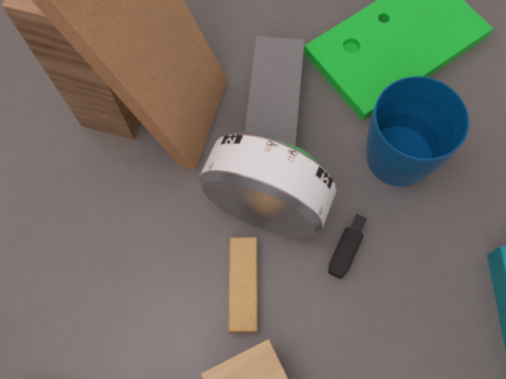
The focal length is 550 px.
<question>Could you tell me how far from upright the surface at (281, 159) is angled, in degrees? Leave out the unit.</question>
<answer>82</answer>
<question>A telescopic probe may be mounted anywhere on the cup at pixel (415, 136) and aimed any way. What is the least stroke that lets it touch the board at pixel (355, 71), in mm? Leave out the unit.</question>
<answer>13</answer>
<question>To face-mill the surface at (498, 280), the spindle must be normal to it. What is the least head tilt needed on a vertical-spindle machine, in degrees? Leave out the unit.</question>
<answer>90</answer>
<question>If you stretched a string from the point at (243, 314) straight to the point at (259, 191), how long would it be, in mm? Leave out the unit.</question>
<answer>91</answer>
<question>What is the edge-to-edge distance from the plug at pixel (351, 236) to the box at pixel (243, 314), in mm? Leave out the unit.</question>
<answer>48</answer>
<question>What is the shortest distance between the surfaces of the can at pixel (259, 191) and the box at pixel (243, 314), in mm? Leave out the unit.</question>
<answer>9</answer>
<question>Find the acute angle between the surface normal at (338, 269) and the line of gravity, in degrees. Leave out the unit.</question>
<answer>15</answer>
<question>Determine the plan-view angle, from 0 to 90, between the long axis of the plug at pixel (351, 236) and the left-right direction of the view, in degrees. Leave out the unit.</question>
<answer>64</answer>
